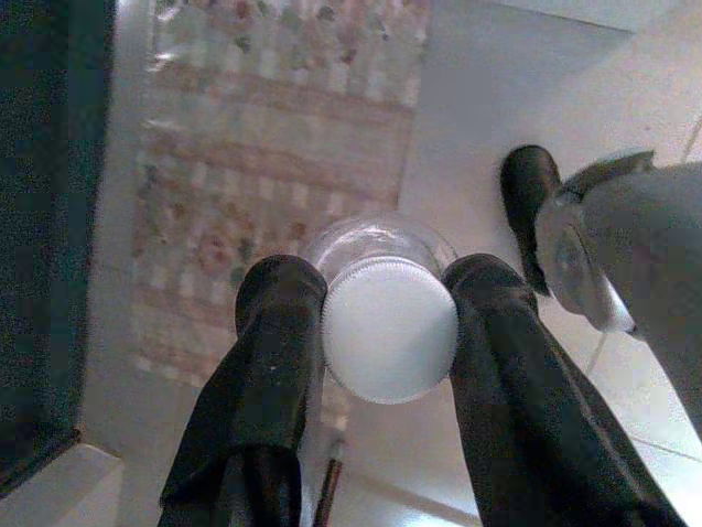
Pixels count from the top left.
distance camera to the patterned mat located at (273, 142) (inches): 25.1
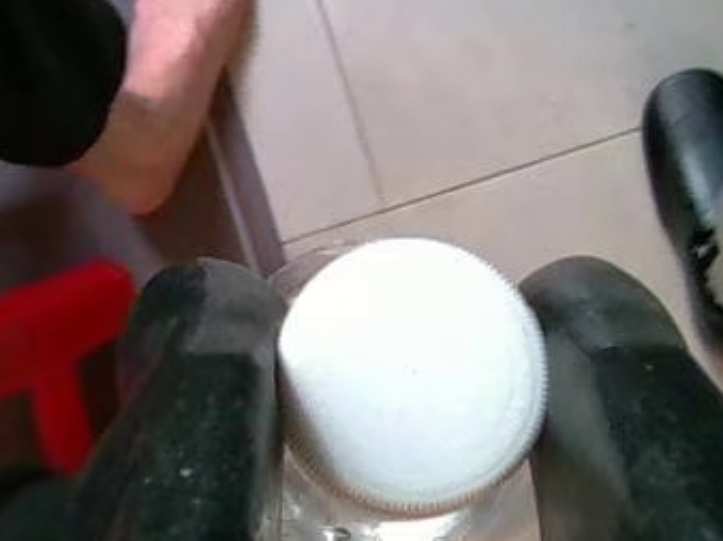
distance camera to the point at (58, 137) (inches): 19.3
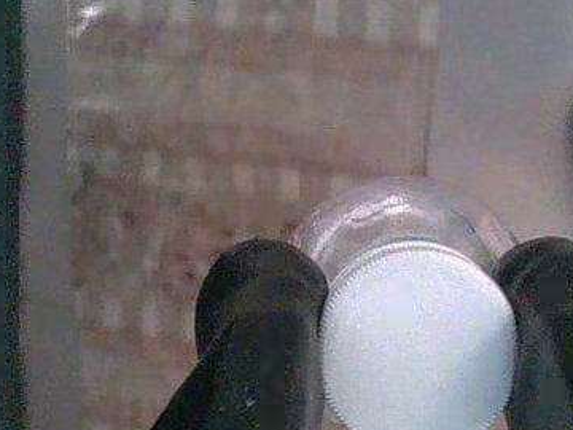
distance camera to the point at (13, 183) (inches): 30.5
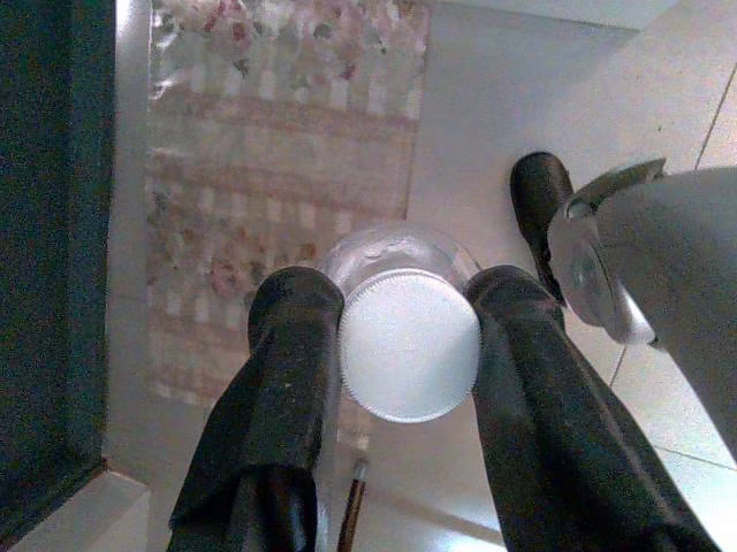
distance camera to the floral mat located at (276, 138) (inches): 25.5
